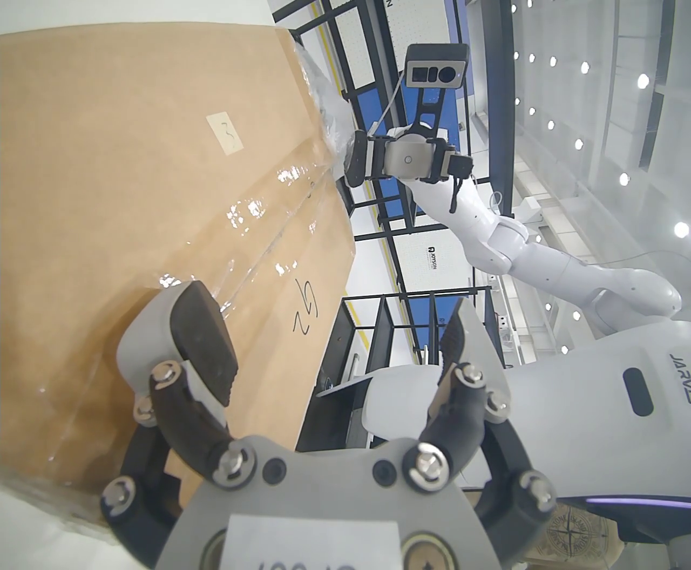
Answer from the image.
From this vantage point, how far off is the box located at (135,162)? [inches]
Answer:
3.7
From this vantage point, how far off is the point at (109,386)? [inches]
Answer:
3.3
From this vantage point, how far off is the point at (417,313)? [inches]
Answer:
136.7
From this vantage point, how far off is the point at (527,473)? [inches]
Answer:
2.5
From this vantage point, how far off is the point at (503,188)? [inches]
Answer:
33.7
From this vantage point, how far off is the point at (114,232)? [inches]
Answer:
3.4
